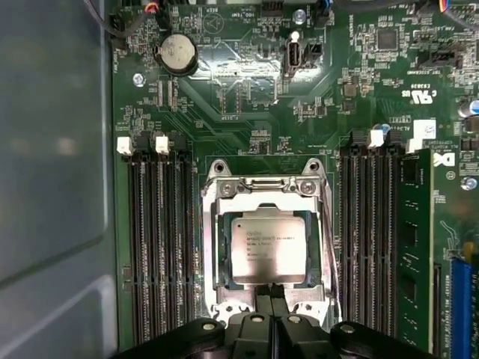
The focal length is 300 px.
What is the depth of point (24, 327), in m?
0.105
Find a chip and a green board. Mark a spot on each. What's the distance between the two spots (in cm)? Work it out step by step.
Chip: at (268, 252), depth ≈ 16.7 cm
Green board: at (247, 113), depth ≈ 17.3 cm
Offset in the image plane ≈ 8.1 cm
Depth offset = 17.3 - 16.7 = 0.6 cm
Total distance = √(offset in the image plane² + depth offset²) = √(8.1² + 0.6²) = 8.1 cm
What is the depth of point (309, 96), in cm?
17.3
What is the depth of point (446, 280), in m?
0.177
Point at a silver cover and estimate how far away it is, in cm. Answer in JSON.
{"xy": [210, 247], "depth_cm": 17.4}
